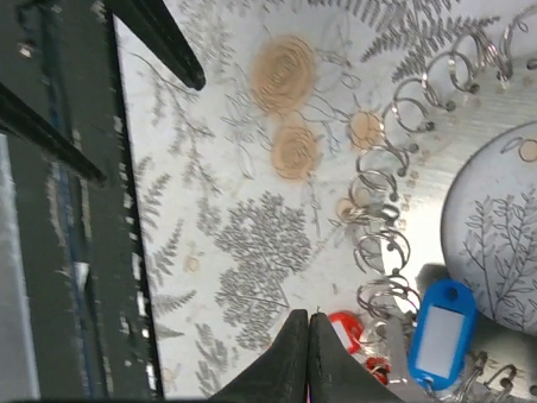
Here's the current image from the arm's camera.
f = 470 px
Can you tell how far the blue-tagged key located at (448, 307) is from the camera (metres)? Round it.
approximately 0.20 metres

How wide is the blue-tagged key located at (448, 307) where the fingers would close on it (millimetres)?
approximately 23 millimetres

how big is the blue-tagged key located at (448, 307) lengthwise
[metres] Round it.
approximately 0.05 metres

